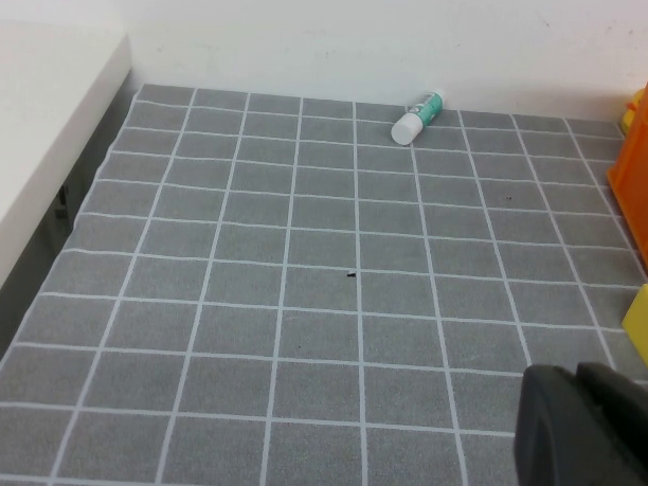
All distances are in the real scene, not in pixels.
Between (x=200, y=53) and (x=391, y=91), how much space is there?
166 millimetres

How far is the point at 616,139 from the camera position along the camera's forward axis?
1.846 feet

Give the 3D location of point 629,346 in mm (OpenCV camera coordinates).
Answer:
(176, 60, 374)

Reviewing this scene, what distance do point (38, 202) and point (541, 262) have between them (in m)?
0.32

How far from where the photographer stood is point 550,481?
0.300ft

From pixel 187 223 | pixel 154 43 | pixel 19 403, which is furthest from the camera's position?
pixel 154 43

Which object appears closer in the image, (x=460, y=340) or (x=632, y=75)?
(x=460, y=340)

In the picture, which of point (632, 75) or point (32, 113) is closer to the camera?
point (32, 113)

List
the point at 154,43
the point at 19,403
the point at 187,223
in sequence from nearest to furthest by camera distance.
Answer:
the point at 19,403
the point at 187,223
the point at 154,43

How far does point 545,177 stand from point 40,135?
0.37 metres

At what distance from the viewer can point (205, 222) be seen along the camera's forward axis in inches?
16.61

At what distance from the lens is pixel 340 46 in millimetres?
539

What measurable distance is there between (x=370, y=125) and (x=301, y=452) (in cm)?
31.6

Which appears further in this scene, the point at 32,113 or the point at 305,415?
the point at 32,113

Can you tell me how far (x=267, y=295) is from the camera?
37.6 cm

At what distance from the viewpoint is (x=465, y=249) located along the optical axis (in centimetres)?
42.8

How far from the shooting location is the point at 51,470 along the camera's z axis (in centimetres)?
28.1

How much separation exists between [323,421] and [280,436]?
0.02 m

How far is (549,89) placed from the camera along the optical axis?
1.856 ft

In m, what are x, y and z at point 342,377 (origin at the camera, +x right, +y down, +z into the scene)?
(0.010, 0.071, 0.336)

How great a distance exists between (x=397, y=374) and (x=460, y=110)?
31.1 cm

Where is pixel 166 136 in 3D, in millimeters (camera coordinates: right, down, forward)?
(-121, -82, 496)

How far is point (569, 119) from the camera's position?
0.58 meters
